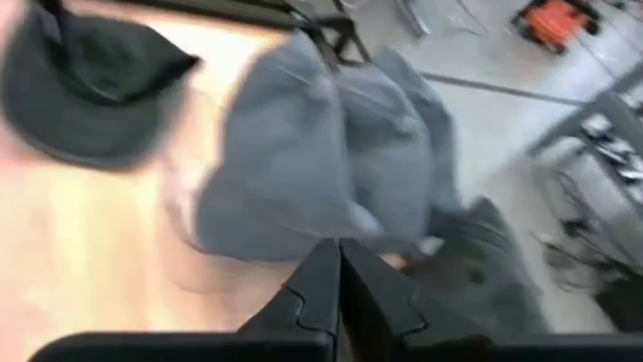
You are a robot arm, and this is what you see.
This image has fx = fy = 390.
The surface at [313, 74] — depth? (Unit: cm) I'd say 26.7 cm.
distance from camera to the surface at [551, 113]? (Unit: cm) Around 316.3 cm.
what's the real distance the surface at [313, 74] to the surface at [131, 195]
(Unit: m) 0.236 m
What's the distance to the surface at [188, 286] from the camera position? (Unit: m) 0.355 m or so.
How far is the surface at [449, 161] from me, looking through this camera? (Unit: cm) 33.4 cm.
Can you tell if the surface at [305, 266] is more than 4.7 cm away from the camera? Yes
